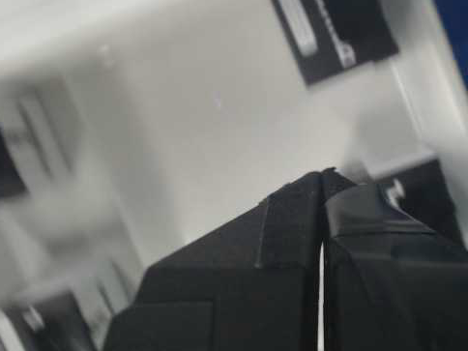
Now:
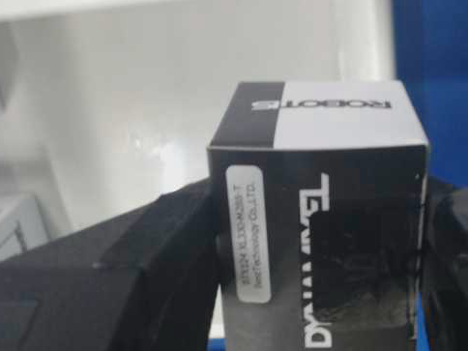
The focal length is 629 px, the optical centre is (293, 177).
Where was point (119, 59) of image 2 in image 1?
[173, 93]
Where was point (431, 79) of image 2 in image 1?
[464, 31]
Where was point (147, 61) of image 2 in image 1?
[200, 88]
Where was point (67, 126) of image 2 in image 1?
[134, 175]
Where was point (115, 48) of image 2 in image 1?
[168, 84]
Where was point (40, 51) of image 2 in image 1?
[98, 107]
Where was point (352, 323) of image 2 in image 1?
out of view
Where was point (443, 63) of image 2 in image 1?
out of view
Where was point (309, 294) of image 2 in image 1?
out of view
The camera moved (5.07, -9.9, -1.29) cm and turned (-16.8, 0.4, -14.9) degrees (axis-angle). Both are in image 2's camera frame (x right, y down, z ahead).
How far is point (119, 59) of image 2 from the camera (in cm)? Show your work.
Match in image 1: (173, 93)
Lens distortion: small
Corrected for the turn = (173, 93) rotated by (16.8, -0.4, 14.9) degrees = (210, -139)
Shift in y = -139 - 59 = -198 px
Pixels from centre = -139 - 177 = -316 px
Depth = (focal length * move down - pixels from centre * move ahead) / shift = (629 * (-9.9) - (-316) * (-1.29)) / (-198) = (-6227.1 - 407.64) / (-198) = -6634.74 / (-198) = 33.5 cm
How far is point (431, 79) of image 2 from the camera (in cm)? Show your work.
Match in image 1: (464, 31)
Lens distortion: small
Corrected for the turn = (464, 31) rotated by (16.8, -0.4, 14.9) degrees = (539, -124)
Shift in y = -124 - 79 = -203 px
Pixels from centre = -124 - 177 = -301 px
Depth = (focal length * move down - pixels from centre * move ahead) / shift = (629 * (-9.9) - (-301) * (-1.29)) / (-203) = (-6227.1 - 388.29) / (-203) = -6615.39 / (-203) = 32.6 cm
